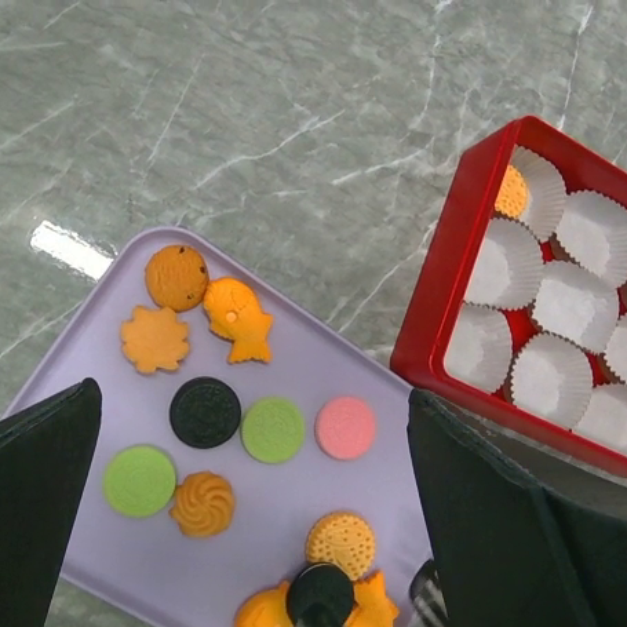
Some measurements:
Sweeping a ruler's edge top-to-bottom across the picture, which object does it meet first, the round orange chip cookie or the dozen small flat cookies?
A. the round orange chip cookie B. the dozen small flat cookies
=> A
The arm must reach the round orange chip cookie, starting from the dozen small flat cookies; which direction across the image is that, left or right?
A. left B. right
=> A
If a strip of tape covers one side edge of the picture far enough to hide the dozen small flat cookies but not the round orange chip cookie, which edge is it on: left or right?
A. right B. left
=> A
